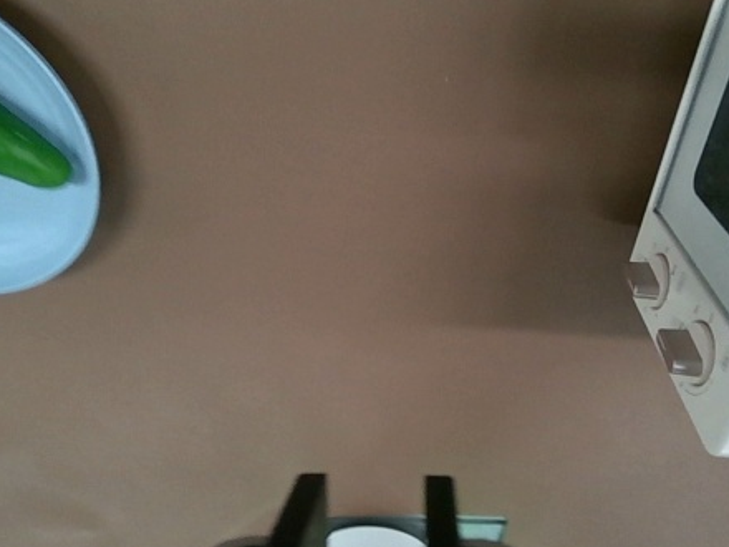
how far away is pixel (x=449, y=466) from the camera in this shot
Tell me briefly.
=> Estimated at 24.5 inches.
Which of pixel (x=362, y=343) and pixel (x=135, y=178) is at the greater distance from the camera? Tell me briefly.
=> Looks like pixel (x=362, y=343).
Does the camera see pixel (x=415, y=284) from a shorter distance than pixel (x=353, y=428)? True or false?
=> True
